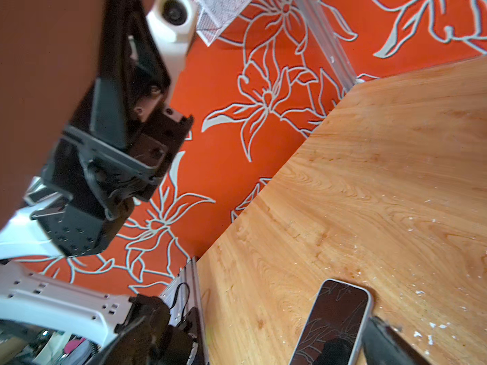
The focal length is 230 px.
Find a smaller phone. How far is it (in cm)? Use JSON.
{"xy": [326, 339], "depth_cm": 28.2}
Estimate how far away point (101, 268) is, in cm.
65.7
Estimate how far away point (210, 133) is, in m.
0.66
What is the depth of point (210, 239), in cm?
74.2
